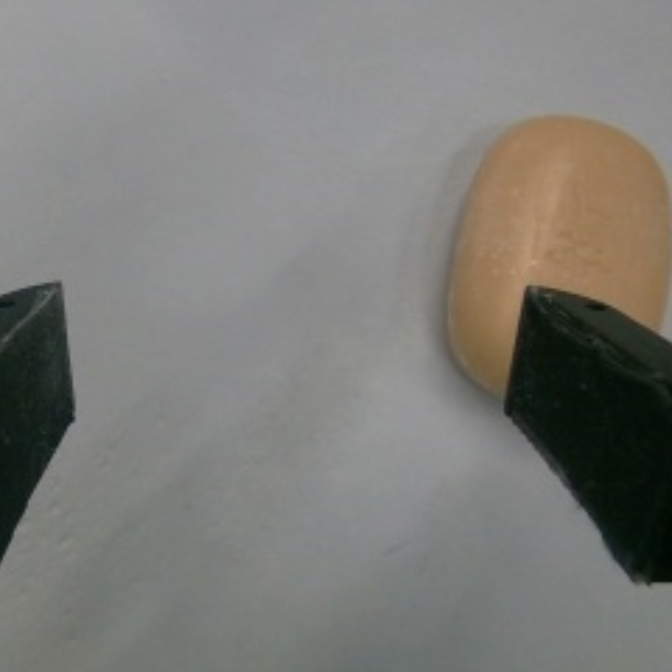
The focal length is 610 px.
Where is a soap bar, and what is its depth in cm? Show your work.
Pixel: (567, 217)
Edges: (455, 254), (670, 254)
Apparent span = 670 - 455 = 215 px
Real span ≈ 5.9 cm
Distance from the camera = focal length * real span / apparent span = 610 * 5.9 / 215 = 16.7 cm
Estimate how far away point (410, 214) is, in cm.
19.5
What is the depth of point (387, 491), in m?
0.166
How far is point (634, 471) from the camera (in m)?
0.077
